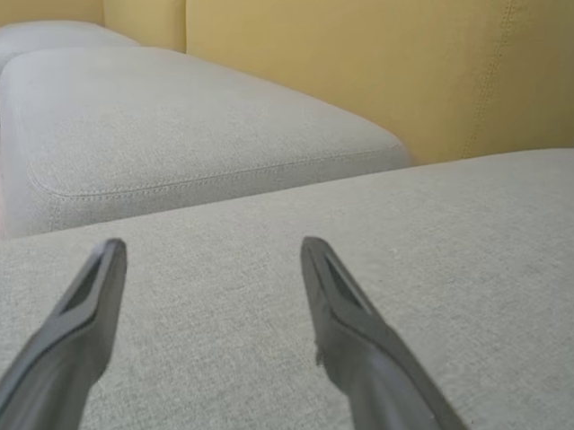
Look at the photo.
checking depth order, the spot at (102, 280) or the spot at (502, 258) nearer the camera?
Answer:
spot at (102, 280)
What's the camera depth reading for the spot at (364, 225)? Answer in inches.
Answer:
12.5
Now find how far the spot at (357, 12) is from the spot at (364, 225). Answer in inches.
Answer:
24.2
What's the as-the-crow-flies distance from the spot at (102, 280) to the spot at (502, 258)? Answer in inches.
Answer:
10.4
